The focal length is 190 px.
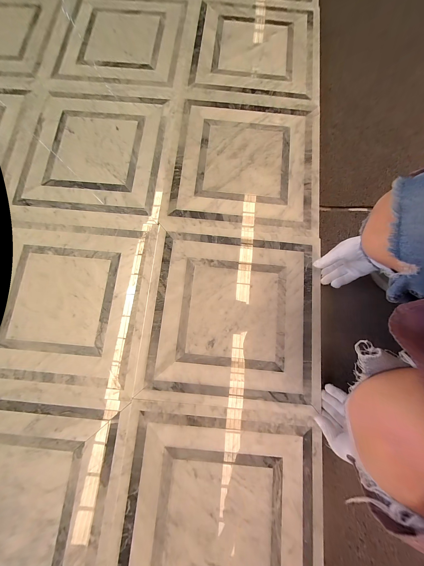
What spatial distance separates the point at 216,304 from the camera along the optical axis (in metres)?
0.443

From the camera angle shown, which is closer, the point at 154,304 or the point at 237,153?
the point at 154,304

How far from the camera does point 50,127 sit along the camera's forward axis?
1.771 ft

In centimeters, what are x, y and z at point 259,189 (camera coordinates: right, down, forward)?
(12.4, -24.2, 49.6)

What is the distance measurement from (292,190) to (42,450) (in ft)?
2.625

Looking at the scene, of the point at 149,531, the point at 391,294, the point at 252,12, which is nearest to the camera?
the point at 391,294

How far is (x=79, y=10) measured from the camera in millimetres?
627

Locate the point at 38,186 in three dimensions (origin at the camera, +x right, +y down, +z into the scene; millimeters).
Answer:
(-458, -256, 507)

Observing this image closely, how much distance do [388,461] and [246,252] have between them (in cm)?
38.9

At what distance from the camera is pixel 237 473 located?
0.384 metres

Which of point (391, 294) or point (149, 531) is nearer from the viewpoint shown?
point (391, 294)

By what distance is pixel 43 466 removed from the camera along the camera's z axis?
380 mm

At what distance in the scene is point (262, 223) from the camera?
0.482 m

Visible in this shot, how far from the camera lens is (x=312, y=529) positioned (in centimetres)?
37.1

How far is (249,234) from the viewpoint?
47.7cm

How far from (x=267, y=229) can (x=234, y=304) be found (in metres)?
0.205

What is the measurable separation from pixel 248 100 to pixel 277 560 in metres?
1.053

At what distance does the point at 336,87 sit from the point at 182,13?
0.539 m

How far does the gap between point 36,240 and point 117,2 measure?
33.58 inches

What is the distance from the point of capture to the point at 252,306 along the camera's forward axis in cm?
44.4

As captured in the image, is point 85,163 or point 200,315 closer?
point 200,315

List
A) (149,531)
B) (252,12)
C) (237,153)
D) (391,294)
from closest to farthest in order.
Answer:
(391,294) → (149,531) → (237,153) → (252,12)

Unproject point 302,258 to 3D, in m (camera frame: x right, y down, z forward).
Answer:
(0.220, -0.058, 0.464)
